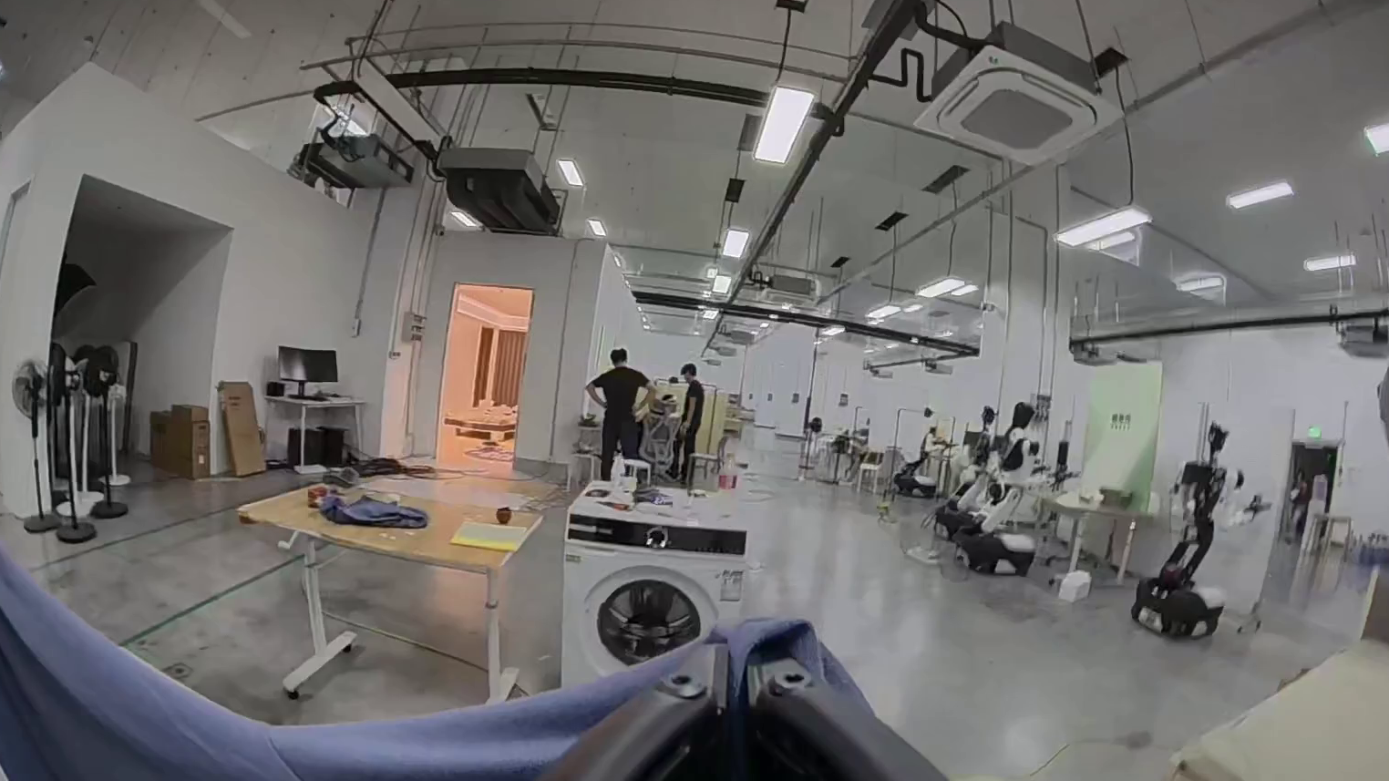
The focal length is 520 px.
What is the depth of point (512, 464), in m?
6.218
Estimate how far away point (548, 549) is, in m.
3.930
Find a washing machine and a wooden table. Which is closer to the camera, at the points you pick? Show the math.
Washing machine: pixel (654, 578), depth ~ 160.9 cm
Wooden table: pixel (395, 541), depth ~ 129.9 cm
Compare the depths: 129.9 < 160.9
Closer: wooden table
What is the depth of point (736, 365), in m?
8.050
